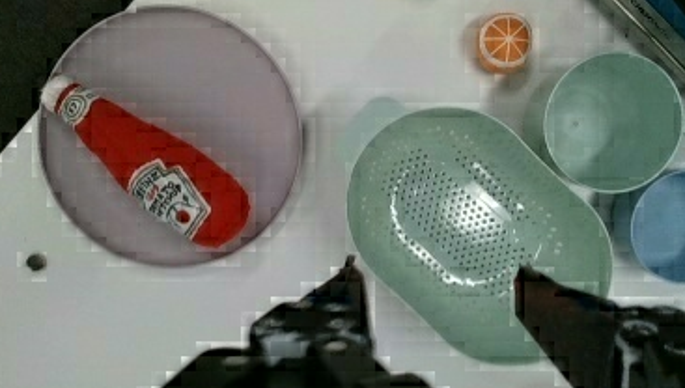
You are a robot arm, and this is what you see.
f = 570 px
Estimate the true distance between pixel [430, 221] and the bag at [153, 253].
I can't find the bag in this picture.
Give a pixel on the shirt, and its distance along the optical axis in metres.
The camera can't see the shirt from here.
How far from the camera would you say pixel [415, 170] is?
around 0.530 meters
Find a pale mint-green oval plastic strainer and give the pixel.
[476, 228]
